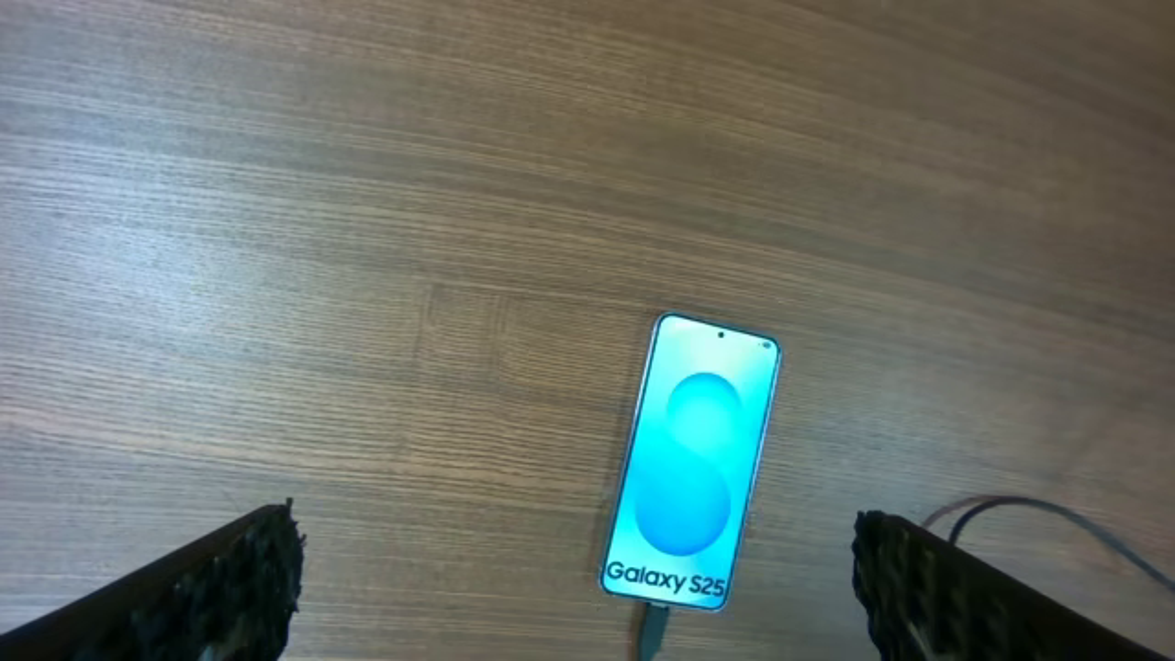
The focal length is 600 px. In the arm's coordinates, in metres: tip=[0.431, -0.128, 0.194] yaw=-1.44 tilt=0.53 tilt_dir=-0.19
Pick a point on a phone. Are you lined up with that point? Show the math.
Phone: at (711, 368)
Where the gripper would land: (510, 417)
Offset right in the image: about 0.103 m
Offset up in the image: about 0.026 m
Image right, in the arm's axes = (cos(yaw), sin(yaw)) = (cos(-1.44), sin(-1.44)) = (0.130, -0.991)
Image up, in the arm's axes = (-sin(yaw), cos(yaw)) = (0.991, 0.130)
Move = offset right * image right + offset up * image up = 0.103 * (0.130, -0.991) + 0.026 * (0.991, 0.130) = (0.039, -0.099) m
Goal = tip + move = (0.431, -0.128) + (0.039, -0.099) = (0.470, -0.227) m
Distance to move = sqrt(0.039^2 + (-0.099)^2) = 0.106 m
Lined up (within 0.02 m)? 0.106 >= 0.02, so no
